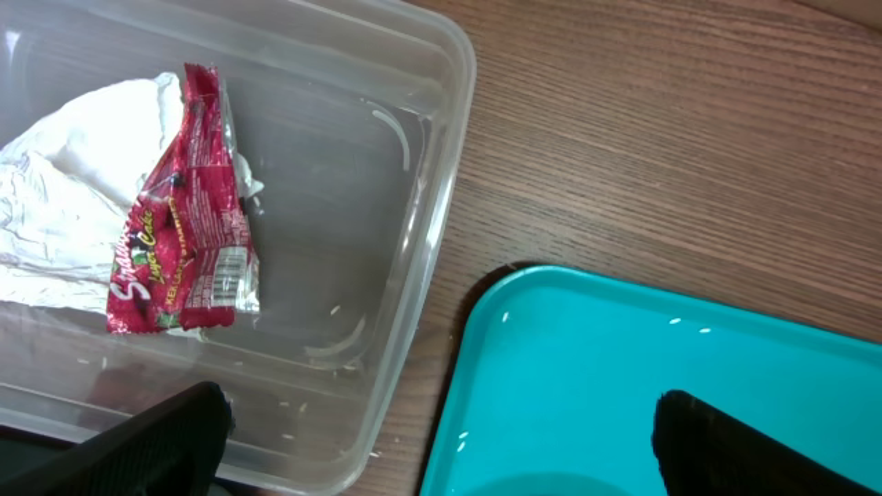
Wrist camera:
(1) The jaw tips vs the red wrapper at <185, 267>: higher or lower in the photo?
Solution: In the photo, the jaw tips appear lower than the red wrapper at <185, 267>.
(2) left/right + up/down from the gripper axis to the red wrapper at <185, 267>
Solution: Move 12.9 centimeters to the left and 3.5 centimeters down.
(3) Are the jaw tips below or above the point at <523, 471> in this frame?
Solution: The jaw tips appear above the point at <523, 471> in the frame.
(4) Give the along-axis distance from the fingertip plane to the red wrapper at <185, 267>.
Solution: Looks like 12.6 centimeters.
